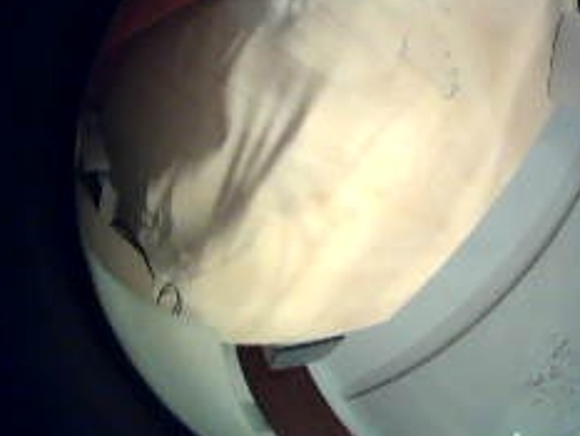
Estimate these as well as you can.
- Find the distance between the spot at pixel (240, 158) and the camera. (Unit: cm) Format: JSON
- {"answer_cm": 9.7}
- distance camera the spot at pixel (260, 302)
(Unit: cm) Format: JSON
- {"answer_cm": 18.6}
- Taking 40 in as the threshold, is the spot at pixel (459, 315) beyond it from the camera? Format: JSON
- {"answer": false}
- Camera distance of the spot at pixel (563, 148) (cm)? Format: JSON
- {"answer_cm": 10.9}
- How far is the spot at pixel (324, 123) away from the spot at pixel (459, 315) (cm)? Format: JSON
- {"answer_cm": 85.5}
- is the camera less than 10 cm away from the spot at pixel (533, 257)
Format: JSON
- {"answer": false}
